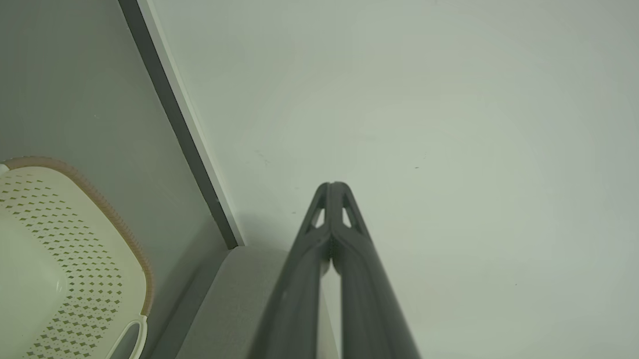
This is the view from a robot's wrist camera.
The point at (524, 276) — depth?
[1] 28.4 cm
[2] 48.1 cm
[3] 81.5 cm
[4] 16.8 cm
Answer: 3
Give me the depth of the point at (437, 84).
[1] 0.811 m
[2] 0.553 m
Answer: 2
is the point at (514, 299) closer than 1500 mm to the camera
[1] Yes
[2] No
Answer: 1
